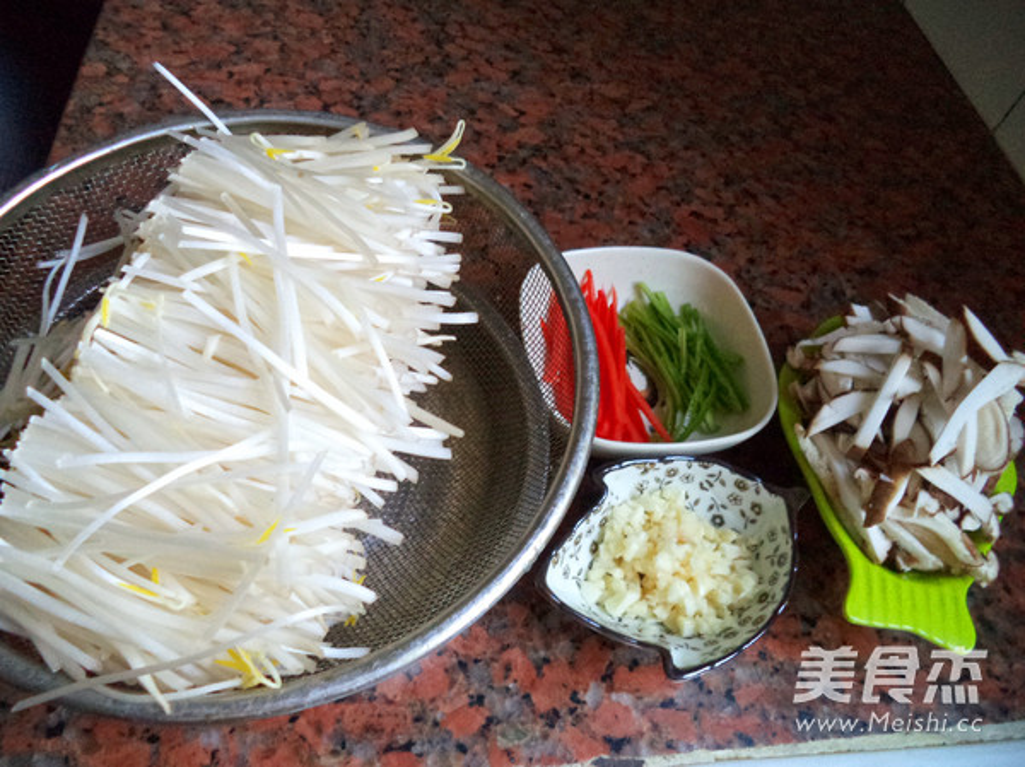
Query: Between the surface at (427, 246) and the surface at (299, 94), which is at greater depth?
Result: the surface at (299, 94)
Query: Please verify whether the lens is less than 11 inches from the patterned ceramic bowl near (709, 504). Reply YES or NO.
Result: NO
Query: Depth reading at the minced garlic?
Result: approx. 16.7 inches
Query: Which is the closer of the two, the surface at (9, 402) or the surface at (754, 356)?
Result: the surface at (9, 402)
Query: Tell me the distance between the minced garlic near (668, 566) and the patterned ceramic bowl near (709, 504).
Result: approx. 1.8 inches
